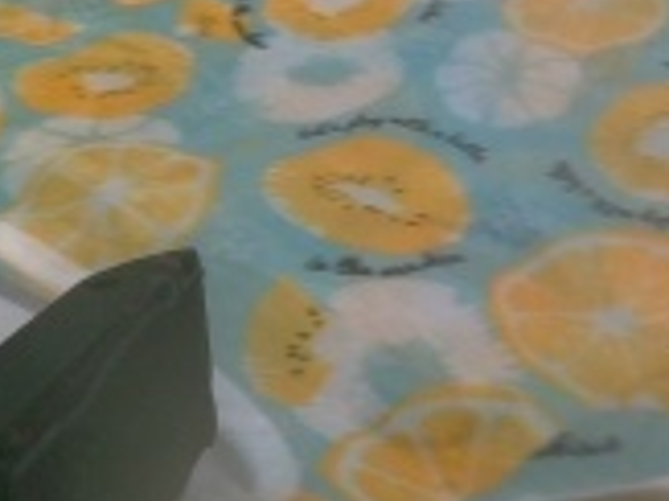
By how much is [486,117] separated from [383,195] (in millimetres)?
40

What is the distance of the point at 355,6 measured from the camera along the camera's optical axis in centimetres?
28.3

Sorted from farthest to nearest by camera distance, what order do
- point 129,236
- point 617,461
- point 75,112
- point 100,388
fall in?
1. point 75,112
2. point 129,236
3. point 617,461
4. point 100,388

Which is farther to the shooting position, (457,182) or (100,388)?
(457,182)

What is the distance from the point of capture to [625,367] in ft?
0.56

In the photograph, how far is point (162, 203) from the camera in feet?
0.70

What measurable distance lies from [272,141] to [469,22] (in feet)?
0.25

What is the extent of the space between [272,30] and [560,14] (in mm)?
88

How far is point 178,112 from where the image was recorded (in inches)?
9.93

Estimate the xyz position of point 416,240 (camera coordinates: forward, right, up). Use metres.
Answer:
(0.207, 0.019, 0.002)

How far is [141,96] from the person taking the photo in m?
0.26

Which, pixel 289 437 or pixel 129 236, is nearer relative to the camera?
pixel 289 437

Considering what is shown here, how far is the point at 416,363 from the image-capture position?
0.18 m

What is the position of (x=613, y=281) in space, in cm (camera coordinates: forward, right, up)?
(19.0, 6.1, -0.7)

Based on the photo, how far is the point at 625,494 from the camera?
10.3 cm

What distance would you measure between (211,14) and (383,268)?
0.13 m

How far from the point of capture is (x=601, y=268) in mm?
193

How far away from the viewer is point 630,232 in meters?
0.20

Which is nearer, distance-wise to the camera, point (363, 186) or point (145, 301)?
point (145, 301)

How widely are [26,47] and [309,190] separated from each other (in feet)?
0.39

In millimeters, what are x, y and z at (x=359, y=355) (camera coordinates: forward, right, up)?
(183, 6, -21)

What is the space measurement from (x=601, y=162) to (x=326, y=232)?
0.237ft

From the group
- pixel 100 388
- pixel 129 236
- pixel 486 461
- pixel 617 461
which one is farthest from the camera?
pixel 129 236
